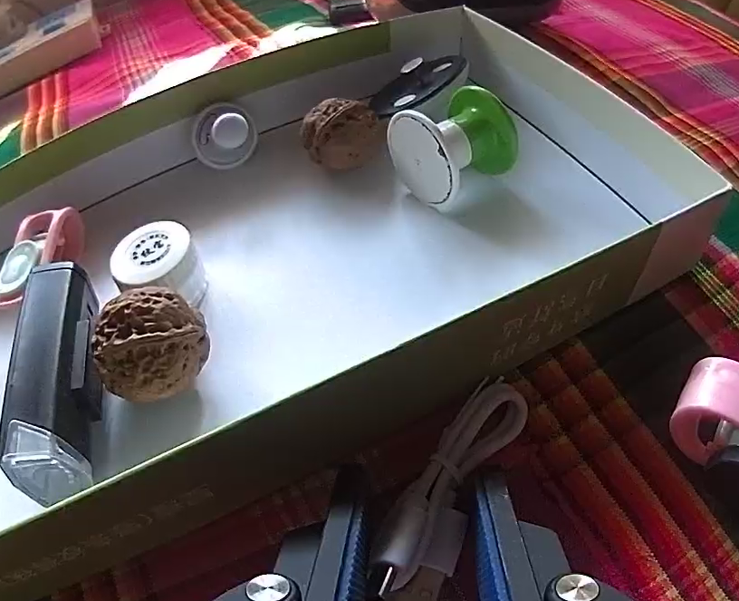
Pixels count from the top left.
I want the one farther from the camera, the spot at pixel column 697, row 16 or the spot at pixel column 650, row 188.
It's the spot at pixel column 697, row 16.

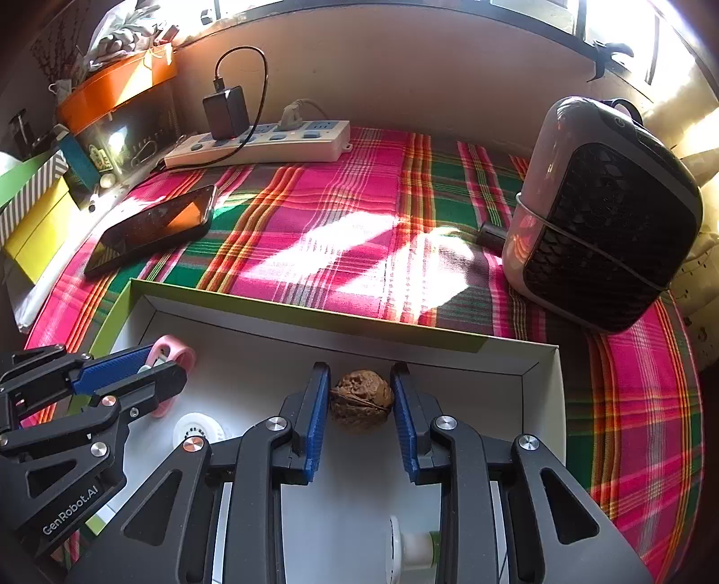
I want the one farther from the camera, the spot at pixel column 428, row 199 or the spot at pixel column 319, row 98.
It's the spot at pixel column 319, row 98.

